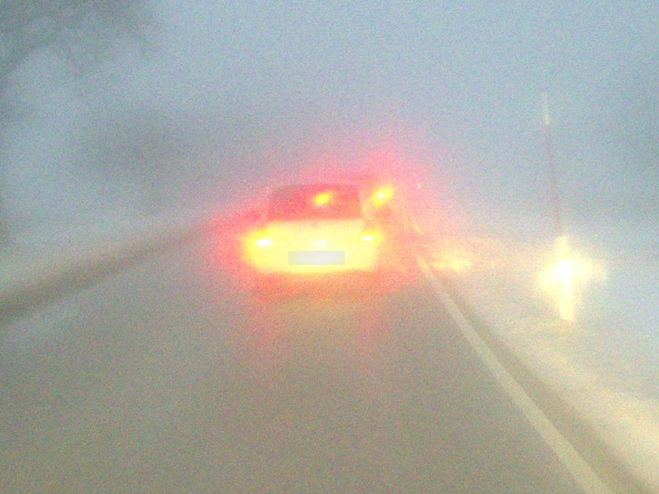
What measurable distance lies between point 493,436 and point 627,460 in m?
1.16

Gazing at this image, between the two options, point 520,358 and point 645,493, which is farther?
point 520,358

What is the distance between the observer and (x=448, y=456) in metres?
10.8

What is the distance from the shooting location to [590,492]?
9741 millimetres

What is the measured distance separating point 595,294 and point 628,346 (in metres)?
2.06

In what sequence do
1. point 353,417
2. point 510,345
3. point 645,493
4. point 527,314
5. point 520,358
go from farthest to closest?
point 527,314 → point 510,345 → point 520,358 → point 353,417 → point 645,493

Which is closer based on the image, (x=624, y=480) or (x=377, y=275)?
(x=624, y=480)

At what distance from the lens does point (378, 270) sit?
24.0 m

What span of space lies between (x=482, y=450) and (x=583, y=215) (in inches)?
315

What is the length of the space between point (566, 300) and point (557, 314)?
0.22m

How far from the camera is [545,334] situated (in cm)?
1881

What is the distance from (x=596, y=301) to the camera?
18.9 meters

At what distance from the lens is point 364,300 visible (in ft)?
79.0

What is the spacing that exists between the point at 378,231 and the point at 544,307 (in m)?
5.34

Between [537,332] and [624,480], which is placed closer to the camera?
[624,480]

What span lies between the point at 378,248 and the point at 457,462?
13.4 m

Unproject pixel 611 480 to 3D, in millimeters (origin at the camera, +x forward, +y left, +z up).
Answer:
(10365, -1455, -1196)

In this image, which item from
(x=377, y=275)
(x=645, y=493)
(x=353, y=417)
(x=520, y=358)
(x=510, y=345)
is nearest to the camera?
(x=645, y=493)

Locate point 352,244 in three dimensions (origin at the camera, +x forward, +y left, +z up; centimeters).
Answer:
(2402, -27, 3)

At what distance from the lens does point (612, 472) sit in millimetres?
10399

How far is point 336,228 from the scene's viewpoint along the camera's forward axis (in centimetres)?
2405

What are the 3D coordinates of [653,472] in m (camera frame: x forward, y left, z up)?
(10.46, -1.69, -1.17)

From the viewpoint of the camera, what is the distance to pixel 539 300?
18.9 meters
